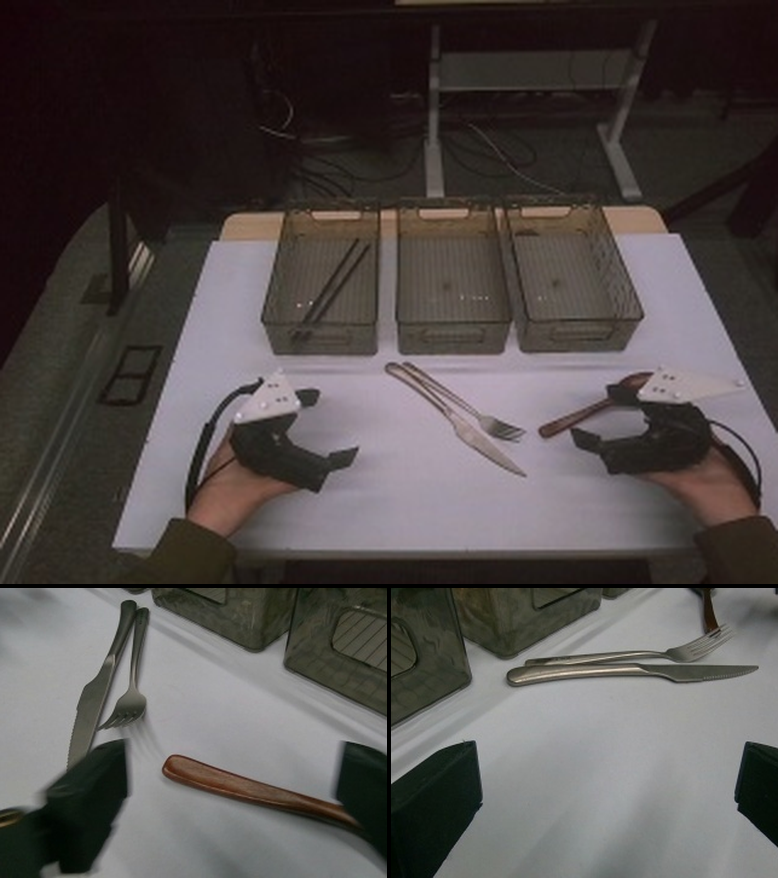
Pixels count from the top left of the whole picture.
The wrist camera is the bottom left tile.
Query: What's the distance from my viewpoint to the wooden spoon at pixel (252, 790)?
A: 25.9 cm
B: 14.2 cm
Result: B
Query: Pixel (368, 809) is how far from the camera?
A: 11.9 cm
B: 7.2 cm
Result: B
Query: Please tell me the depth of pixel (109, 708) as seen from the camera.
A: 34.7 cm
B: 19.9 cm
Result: B
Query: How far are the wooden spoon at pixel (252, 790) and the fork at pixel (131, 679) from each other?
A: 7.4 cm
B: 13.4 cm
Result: B
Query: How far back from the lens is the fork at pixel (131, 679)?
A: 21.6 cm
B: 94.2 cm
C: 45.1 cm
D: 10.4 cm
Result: A
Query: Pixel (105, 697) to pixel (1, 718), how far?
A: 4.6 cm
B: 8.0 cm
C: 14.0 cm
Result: B
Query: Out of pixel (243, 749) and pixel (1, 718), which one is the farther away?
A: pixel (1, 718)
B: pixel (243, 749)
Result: A
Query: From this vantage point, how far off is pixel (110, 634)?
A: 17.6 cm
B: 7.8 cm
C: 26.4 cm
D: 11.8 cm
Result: C
